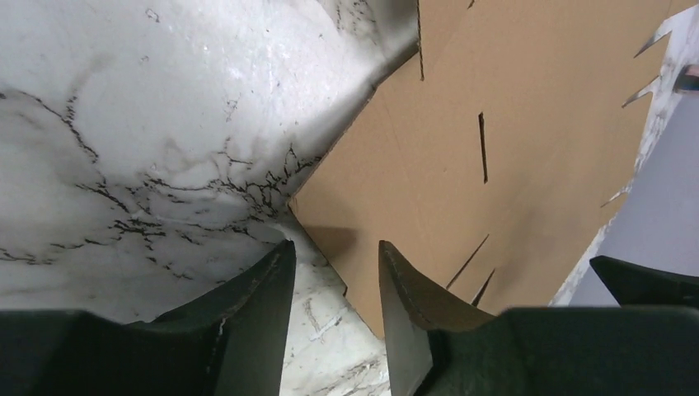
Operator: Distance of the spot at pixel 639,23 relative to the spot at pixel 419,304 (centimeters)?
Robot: 40.3 cm
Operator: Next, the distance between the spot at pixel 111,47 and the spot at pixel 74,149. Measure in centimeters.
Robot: 2.8 cm
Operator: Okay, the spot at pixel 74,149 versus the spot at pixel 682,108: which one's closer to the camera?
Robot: the spot at pixel 74,149
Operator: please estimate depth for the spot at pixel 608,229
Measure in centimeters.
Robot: 66.6 cm
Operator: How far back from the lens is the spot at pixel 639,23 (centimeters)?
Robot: 33.1 cm
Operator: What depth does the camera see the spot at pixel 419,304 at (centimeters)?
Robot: 8.1 cm
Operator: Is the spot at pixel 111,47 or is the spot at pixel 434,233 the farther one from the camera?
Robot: the spot at pixel 434,233
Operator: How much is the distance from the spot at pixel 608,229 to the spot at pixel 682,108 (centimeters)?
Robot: 25.5 cm
